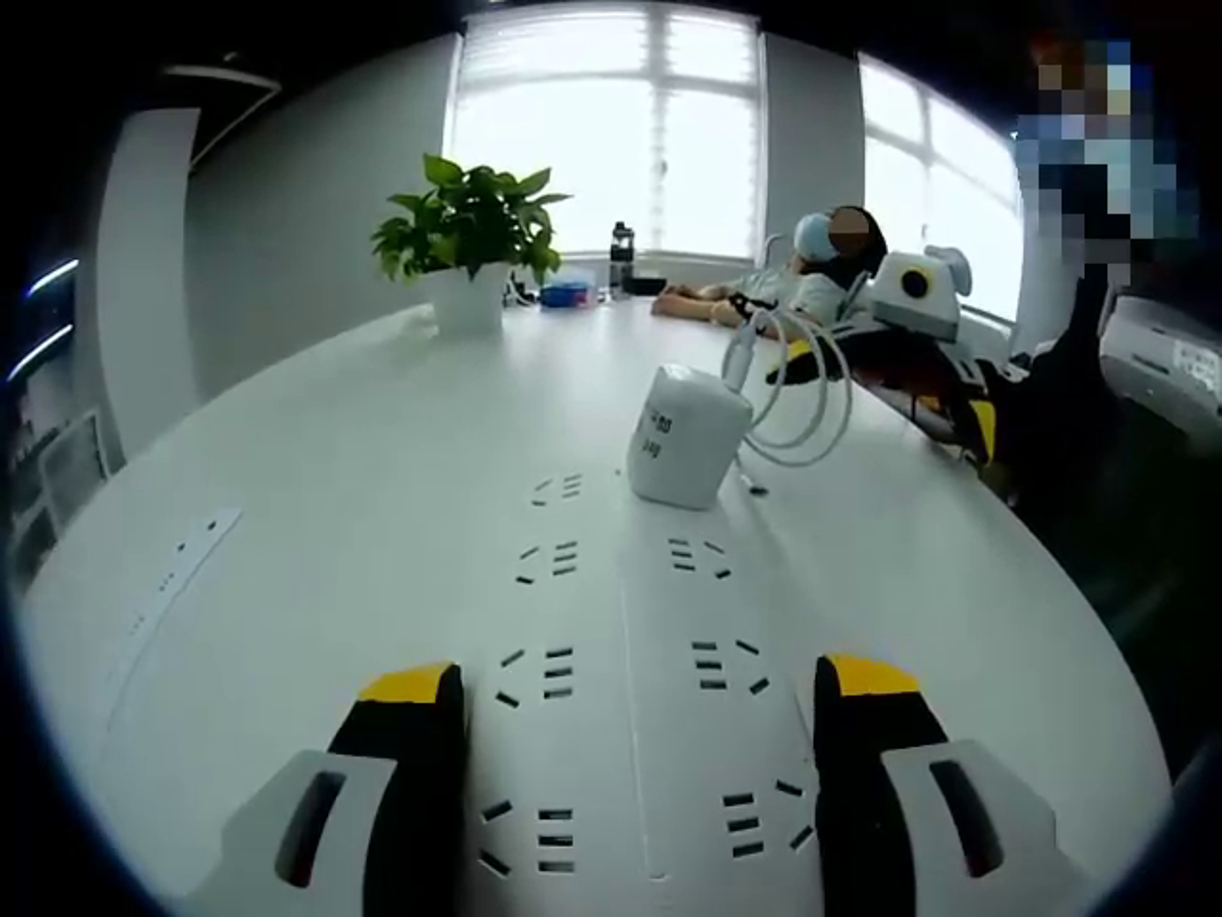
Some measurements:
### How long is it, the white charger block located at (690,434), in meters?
About 0.055 meters, I think.

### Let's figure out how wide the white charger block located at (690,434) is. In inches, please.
Maybe 1.5 inches.

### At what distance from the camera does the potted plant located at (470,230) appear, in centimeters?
That's 54.3 centimeters.

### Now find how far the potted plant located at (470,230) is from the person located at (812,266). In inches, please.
About 29.0 inches, straight-line.

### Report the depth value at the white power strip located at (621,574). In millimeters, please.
Roughly 126 millimeters from the viewpoint.

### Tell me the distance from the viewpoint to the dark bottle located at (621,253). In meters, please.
Its depth is about 1.072 meters.

